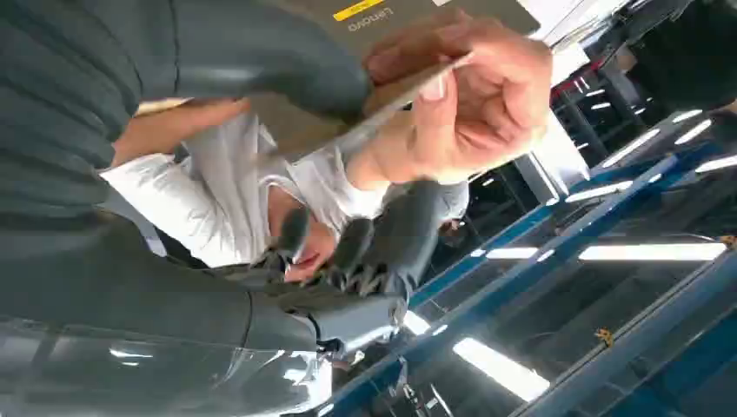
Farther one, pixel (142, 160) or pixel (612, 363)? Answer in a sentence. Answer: Pixel (612, 363) sits farther back.
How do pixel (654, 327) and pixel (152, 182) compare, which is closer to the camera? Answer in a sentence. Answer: I'd say pixel (152, 182).
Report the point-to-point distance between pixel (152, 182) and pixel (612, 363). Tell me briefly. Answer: Best guess: 2760 mm.
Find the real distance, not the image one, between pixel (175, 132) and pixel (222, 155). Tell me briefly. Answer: ~89 mm
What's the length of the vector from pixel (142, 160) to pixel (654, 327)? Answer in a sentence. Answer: I get 2951 mm.
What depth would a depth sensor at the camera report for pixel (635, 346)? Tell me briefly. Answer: 2367 mm, roughly.
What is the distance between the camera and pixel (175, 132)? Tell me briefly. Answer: Close to 633 mm.
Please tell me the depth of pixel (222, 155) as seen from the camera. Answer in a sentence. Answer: Pixel (222, 155) sits about 691 mm away.
